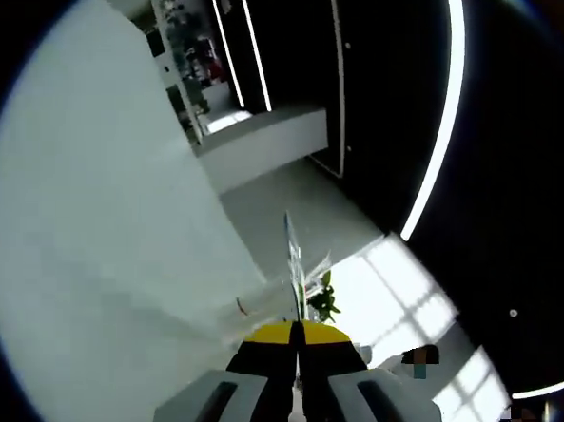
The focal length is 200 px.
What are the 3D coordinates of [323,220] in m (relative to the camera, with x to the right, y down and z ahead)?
(0.649, 0.152, 3.092)

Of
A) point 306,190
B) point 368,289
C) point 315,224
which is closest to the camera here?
point 368,289

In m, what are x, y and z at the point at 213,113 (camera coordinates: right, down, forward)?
(-1.736, -2.478, 4.473)

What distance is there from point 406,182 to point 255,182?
274.1 centimetres

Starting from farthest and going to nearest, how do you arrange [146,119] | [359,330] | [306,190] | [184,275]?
[306,190], [359,330], [146,119], [184,275]

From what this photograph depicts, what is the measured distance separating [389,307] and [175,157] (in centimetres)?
264.5

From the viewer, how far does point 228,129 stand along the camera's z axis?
2772 mm

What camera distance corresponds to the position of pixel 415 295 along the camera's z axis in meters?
2.069

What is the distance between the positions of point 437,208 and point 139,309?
8.857ft

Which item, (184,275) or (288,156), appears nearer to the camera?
(184,275)

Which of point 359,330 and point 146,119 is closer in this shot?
point 146,119

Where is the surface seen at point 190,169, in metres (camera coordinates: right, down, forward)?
(-0.284, -0.133, 0.577)

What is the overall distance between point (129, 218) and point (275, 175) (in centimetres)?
396.7

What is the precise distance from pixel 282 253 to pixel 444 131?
2484mm

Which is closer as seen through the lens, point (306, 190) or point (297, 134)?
point (297, 134)

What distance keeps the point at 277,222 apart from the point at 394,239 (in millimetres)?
1850

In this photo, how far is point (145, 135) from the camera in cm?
25.8

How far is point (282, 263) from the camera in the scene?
2707mm

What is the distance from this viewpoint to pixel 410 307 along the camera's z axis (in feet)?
6.498

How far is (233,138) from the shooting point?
255.9 cm

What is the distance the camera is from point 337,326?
2.062 meters

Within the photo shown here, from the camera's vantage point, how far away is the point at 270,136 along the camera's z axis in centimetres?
273.8

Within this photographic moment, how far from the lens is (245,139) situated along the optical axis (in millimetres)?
2601
